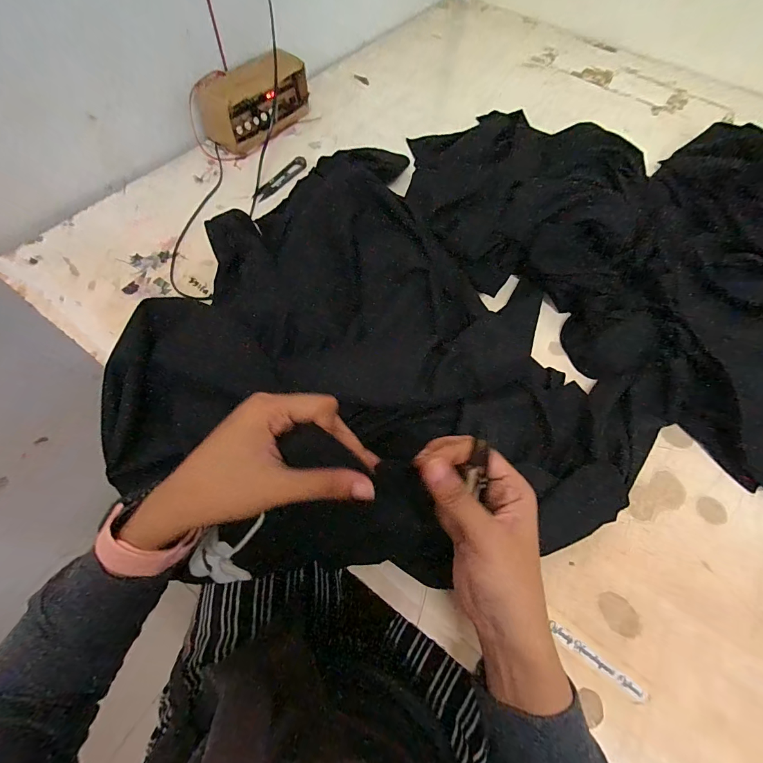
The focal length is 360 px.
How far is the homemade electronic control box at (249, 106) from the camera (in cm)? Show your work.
Edge pixels: (200, 124), (307, 85)
Physical span: about 19.1 cm
Span in the image = sqrt((307 - 200)^2 + (124 - 85)^2) = 114 px
Distance = focal length * physical span / span in the image = 360 * 19.1 / 114 = 60.3 cm
